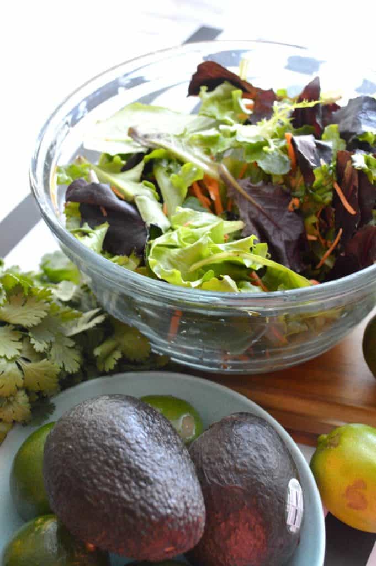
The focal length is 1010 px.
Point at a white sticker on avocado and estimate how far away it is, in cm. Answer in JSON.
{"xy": [294, 506], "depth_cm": 54.6}
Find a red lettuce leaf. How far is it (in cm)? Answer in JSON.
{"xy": [350, 195], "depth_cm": 65.1}
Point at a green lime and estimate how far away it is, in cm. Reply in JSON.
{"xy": [30, 476], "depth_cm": 58.1}
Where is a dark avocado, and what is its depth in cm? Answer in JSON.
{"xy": [123, 479], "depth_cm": 51.9}
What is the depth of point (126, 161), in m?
0.732
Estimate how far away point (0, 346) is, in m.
0.627
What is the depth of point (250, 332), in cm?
61.5
